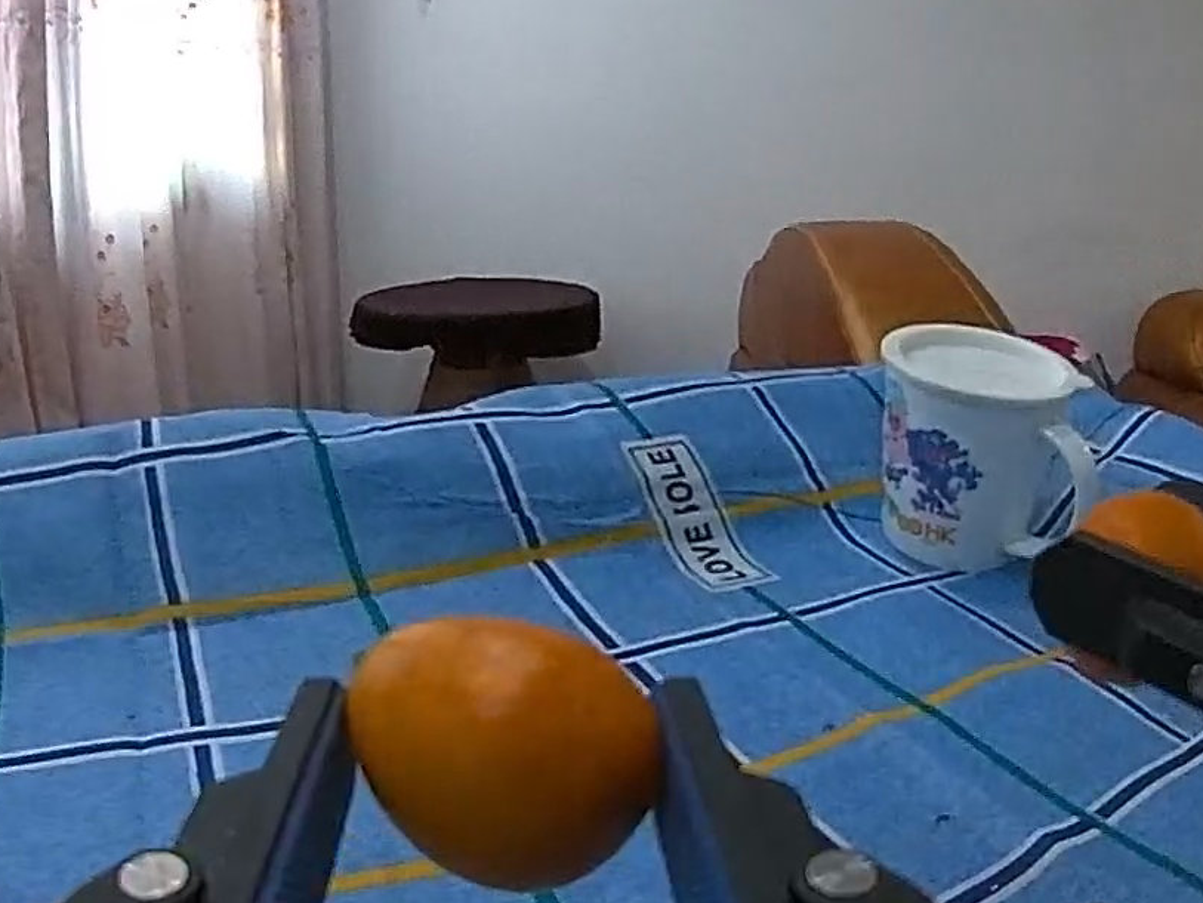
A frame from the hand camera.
Planning a pinch grasp on the orange fruit at (503, 742): how wide is it?
39mm
Say which is more distant from the camera: the dark stool at (487, 327) or the white printed mug at (980, 428).
The dark stool
